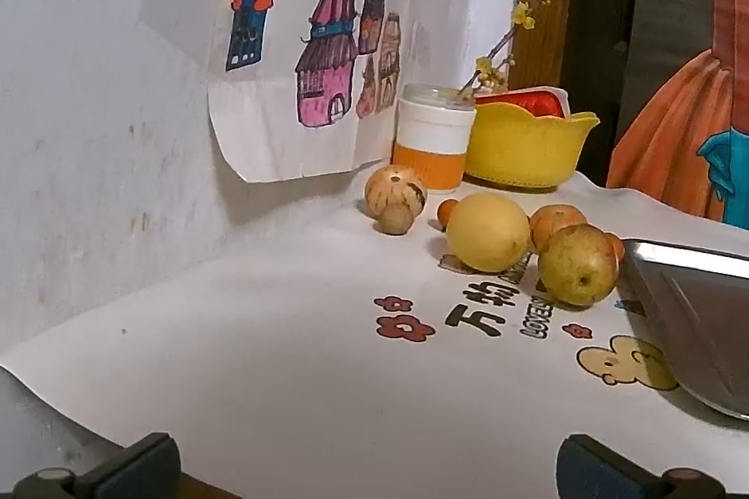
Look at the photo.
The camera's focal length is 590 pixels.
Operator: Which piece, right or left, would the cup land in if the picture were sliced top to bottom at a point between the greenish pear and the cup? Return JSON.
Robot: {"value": "left"}
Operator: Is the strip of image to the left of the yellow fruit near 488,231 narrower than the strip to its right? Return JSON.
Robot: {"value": "no"}
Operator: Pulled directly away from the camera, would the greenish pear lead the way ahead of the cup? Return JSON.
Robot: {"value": "no"}
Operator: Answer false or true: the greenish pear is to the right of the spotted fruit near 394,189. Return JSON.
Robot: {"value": "true"}
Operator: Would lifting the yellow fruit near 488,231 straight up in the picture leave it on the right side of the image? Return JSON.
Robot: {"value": "yes"}
